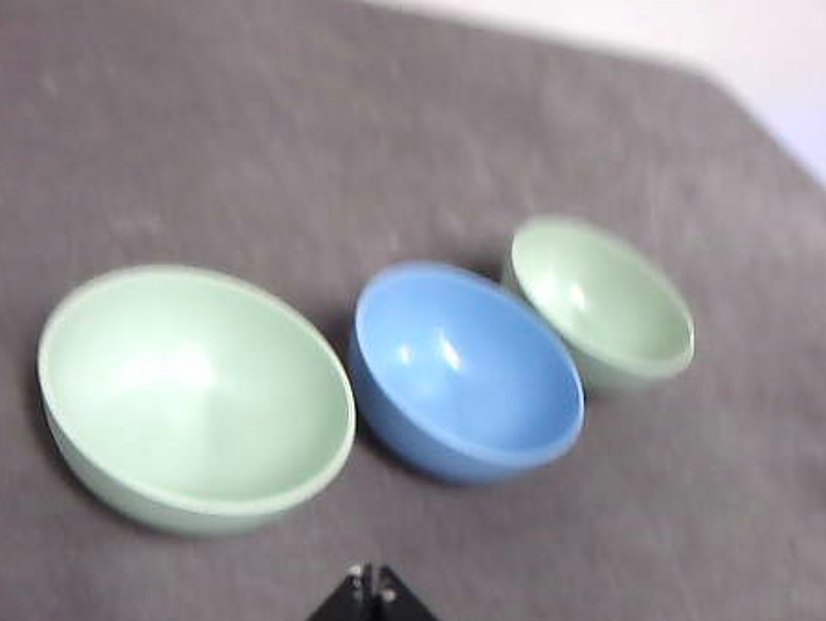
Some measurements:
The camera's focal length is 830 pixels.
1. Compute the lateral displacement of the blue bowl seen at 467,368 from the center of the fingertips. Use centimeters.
5.7 centimeters to the right
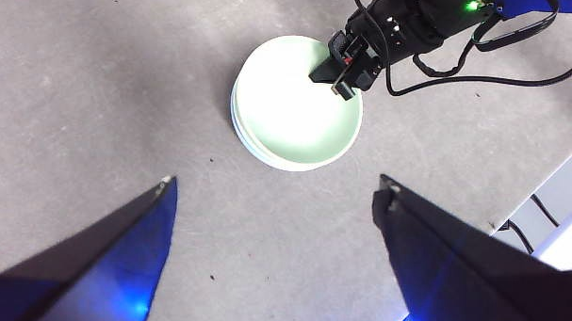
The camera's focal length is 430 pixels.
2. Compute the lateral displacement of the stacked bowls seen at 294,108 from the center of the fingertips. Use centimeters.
1.8 centimeters to the right
